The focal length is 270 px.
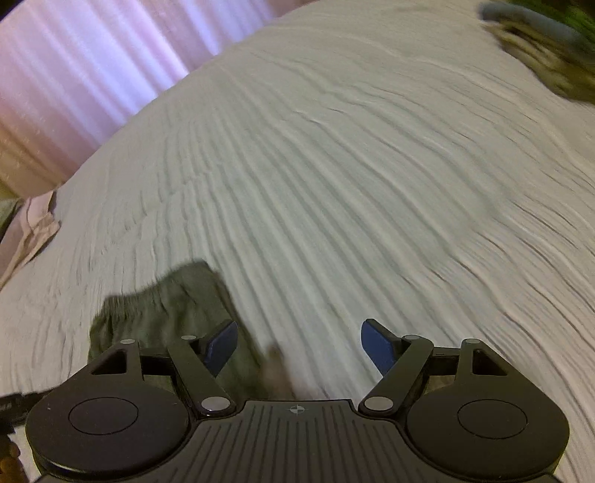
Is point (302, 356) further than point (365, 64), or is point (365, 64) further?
point (365, 64)

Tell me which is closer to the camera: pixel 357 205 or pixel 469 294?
pixel 469 294

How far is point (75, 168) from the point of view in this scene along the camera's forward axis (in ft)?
3.961

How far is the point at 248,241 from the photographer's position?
0.227 meters

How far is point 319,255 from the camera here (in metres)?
0.193

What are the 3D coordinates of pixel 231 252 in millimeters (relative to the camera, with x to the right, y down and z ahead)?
(-52, -5, 228)

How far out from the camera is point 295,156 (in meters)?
0.258

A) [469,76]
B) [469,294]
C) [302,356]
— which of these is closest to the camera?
[469,294]

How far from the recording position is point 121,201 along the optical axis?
40.5cm

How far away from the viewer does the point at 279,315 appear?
182mm

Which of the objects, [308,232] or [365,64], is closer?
[308,232]

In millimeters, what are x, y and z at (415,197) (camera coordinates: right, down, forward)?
(87, -44, 184)

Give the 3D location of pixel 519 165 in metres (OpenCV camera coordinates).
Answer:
(0.176, -0.073, 0.157)

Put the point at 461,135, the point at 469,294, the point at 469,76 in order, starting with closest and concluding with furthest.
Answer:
the point at 469,294 < the point at 461,135 < the point at 469,76

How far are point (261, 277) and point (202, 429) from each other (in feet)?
0.513

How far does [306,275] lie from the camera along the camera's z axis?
0.618 feet

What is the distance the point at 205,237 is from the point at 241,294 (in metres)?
0.080

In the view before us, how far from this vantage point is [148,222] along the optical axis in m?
0.317

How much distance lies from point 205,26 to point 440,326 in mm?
1553

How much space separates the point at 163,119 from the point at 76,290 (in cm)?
43.2

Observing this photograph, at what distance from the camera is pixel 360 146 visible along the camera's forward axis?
0.230 meters

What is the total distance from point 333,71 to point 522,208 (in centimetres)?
31.2

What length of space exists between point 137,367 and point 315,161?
0.729ft
